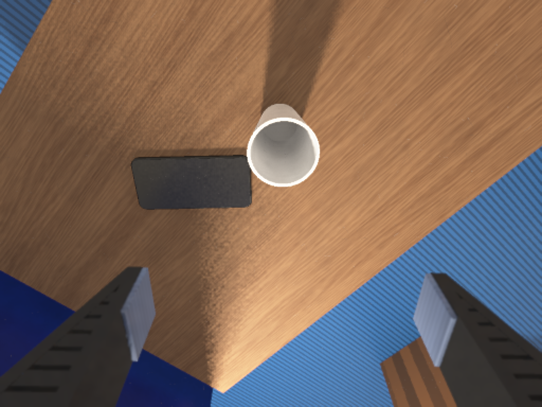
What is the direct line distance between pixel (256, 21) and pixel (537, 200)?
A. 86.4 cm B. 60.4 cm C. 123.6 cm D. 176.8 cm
C.
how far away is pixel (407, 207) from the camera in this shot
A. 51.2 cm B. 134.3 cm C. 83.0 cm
A.
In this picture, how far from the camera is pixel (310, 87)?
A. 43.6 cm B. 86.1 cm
A.
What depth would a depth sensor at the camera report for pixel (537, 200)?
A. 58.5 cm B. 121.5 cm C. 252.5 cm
B.
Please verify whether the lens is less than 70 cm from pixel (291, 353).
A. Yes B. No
B.
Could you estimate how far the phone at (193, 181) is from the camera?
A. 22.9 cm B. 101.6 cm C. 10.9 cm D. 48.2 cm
D.
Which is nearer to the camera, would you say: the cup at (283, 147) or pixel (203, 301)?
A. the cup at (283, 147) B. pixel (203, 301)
A.
